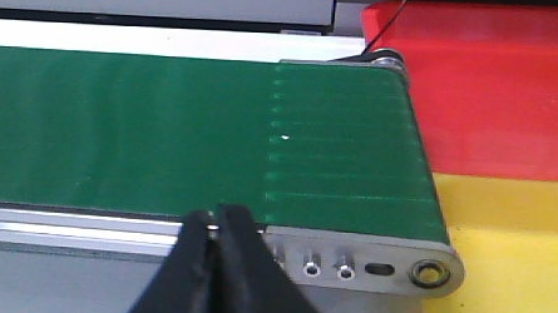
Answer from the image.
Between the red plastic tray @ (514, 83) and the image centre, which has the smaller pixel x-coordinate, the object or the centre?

the centre

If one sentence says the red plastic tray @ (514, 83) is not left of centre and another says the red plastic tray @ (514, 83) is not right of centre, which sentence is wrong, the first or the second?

the second

